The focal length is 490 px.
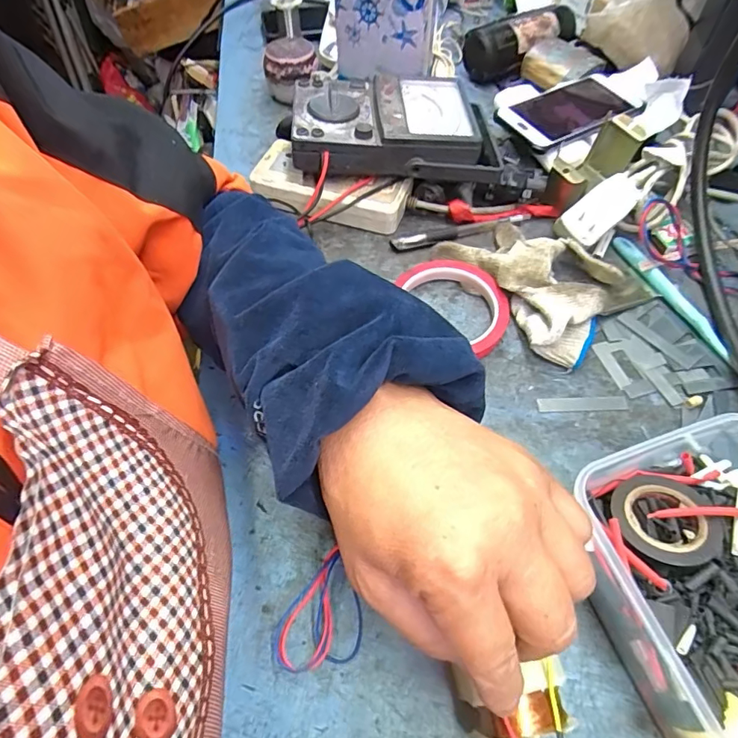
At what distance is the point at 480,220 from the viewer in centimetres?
47.1

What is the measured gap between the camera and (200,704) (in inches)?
7.27

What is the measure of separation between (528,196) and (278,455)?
15.15 inches

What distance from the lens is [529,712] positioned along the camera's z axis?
8.61 inches

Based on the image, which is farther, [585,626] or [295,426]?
[585,626]

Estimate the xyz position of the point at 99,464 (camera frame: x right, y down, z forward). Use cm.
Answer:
(-10.8, 3.8, 19.6)

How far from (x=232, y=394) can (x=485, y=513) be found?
246 millimetres

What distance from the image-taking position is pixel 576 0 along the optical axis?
0.622 m

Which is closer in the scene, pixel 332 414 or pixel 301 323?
pixel 332 414

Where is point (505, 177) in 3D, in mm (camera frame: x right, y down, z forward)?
(128, -180, 462)

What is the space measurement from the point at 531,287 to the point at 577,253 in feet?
0.210

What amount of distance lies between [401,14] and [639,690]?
558mm

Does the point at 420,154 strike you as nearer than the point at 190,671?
No

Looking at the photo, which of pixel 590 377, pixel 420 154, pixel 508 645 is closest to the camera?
pixel 508 645

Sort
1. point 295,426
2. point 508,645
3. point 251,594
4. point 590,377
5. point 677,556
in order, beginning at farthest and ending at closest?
point 590,377 → point 251,594 → point 677,556 → point 295,426 → point 508,645

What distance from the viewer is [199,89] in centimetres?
77.0

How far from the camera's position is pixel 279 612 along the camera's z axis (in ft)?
0.957

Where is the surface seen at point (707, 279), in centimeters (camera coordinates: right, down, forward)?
(29.7, -7.9, 43.2)

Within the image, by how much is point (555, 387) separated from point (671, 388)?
8.9cm

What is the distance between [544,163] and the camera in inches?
19.97

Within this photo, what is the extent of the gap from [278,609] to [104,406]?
0.164 metres

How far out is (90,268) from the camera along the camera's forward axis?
0.213 m

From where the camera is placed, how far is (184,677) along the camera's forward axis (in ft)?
0.594
